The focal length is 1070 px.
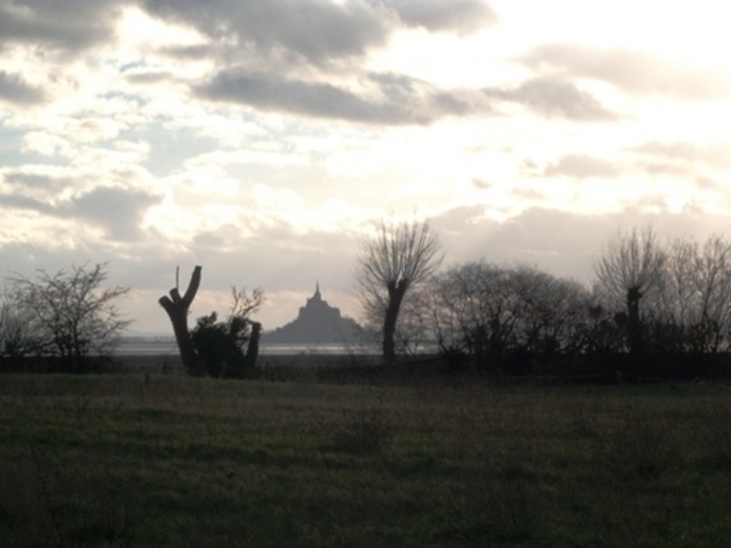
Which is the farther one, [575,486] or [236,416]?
[236,416]

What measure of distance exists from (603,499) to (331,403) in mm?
15510

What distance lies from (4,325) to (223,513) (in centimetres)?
5073

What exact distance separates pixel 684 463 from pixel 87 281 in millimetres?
48168

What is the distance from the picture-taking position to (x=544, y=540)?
427 inches

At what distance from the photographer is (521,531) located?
11.0 metres

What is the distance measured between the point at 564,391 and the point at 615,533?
1317 inches

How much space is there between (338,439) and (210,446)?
81.1 inches

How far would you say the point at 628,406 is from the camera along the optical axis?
30100 mm

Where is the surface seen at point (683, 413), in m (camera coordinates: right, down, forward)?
(7.88, 3.47, 26.72)

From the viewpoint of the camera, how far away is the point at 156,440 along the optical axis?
56.7 feet

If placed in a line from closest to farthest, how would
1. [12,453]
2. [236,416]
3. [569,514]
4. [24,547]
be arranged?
[24,547]
[569,514]
[12,453]
[236,416]

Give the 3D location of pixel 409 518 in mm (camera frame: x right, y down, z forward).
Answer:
(486, 2709, 11869)

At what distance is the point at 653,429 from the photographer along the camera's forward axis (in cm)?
1873

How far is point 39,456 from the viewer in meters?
14.8

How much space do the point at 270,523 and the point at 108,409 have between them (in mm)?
11917

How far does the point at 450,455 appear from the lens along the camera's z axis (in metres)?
16.7

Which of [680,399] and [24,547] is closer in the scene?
[24,547]

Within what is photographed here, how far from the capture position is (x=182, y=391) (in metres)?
31.3

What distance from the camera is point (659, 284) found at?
2732 inches

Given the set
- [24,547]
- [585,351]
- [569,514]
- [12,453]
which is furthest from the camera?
[585,351]

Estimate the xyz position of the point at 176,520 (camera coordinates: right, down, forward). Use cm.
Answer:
(-204, 266, 1153)

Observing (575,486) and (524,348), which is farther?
(524,348)
